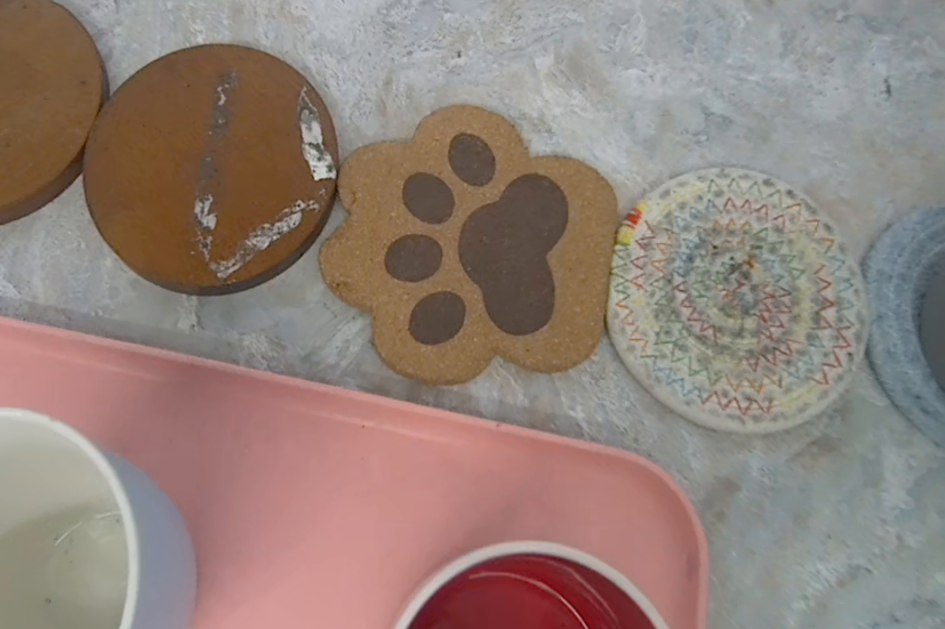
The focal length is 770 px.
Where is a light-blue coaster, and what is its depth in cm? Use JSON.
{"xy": [910, 277], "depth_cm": 32.4}
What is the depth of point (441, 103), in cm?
36.0
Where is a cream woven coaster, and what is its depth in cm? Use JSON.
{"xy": [731, 296], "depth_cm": 32.2}
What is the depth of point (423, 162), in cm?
34.6
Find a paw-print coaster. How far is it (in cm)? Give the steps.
Location: (471, 248)
Endpoints: (336, 230), (611, 264)
Apparent size = √((611 - 336)² + (264 - 230)²) = 277 px
Real size ≈ 11.9 cm
Depth = focal length · real size / apparent size = 770 · 11.9 / 277 = 33.1 cm
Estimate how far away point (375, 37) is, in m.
0.372
